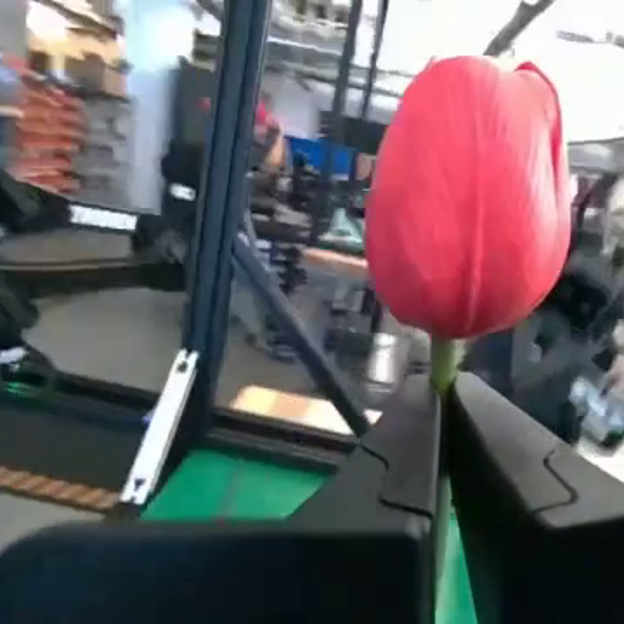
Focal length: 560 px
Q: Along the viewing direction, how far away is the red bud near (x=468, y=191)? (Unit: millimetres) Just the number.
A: 88
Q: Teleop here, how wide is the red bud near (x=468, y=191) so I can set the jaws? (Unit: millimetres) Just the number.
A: 34
